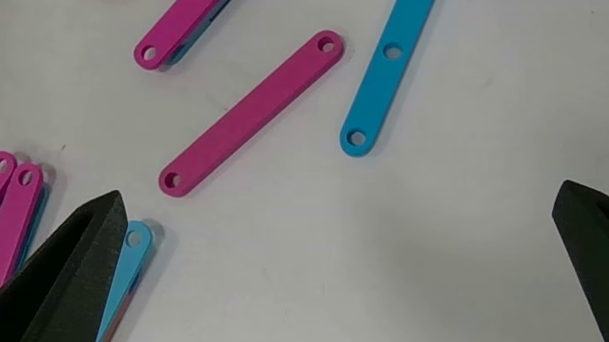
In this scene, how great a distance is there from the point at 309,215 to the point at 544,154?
12.0 centimetres

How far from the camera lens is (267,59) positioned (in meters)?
0.326

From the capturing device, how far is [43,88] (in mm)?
355

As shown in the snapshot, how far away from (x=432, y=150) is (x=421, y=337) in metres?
0.094

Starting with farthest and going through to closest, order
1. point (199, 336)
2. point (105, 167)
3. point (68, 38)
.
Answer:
point (68, 38) → point (105, 167) → point (199, 336)

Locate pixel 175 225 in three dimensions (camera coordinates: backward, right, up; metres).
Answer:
(-0.308, -0.071, -0.031)

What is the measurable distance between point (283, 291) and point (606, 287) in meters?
0.195

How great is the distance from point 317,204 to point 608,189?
14.0cm

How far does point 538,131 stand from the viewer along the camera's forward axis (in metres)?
0.281

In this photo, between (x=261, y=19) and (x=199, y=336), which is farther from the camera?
(x=261, y=19)

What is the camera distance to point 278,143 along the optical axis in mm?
309

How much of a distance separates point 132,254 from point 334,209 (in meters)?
0.111

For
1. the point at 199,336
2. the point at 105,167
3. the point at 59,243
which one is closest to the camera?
the point at 59,243

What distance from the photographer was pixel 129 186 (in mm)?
322

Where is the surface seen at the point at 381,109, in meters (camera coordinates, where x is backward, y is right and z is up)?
(-0.294, 0.039, 0.031)

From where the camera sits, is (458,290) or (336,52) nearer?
(458,290)

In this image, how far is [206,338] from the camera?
28.6cm

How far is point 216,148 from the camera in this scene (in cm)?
30.8

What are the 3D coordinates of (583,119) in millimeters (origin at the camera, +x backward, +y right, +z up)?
(-277, 136, 24)

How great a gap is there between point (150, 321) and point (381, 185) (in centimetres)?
14.4

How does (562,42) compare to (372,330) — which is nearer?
(372,330)

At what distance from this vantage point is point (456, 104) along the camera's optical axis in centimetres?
29.4

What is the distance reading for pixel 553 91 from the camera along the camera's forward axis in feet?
0.934
